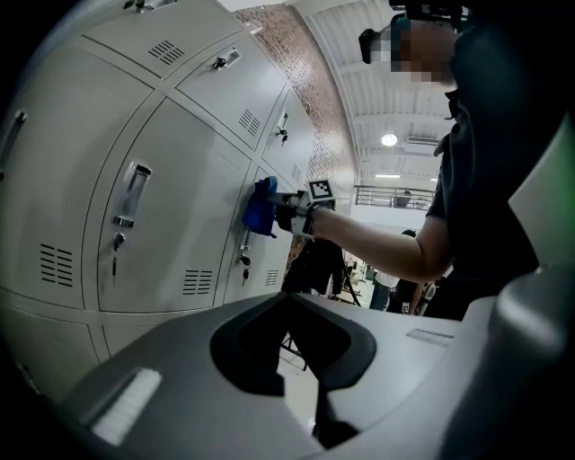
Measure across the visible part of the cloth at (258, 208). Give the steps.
Physical size ≈ 14.5 cm
Endpoints: (258, 233), (260, 180)
Size in the image = √((260 − 258)² + (233 − 180)²) = 53 px
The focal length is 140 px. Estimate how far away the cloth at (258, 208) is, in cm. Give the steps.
Depth = focal length × physical size ÷ size in the image = 140 × 14.5 ÷ 53 = 38.3 cm
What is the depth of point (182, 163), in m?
0.214
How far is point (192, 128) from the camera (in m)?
0.210
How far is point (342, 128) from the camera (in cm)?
297.5
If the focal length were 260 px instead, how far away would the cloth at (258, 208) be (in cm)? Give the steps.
Depth = focal length × physical size ÷ size in the image = 260 × 14.5 ÷ 53 = 71.1 cm
